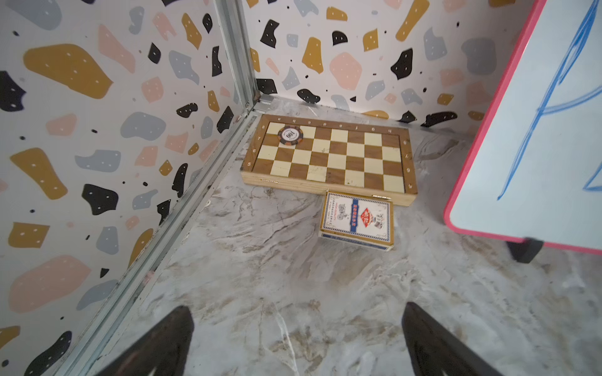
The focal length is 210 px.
| gripper-frame offset to the pink-framed whiteboard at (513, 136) | right: 0.202 meters, up: 0.045 meters, forward: 0.138 meters |
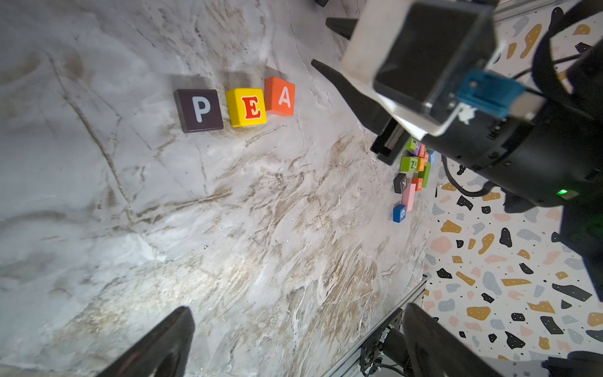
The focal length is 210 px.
| gripper-frame offset to the block at (243, 98) | left: 0.047 meters, up: 0.075 meters, forward: 0.138 meters |
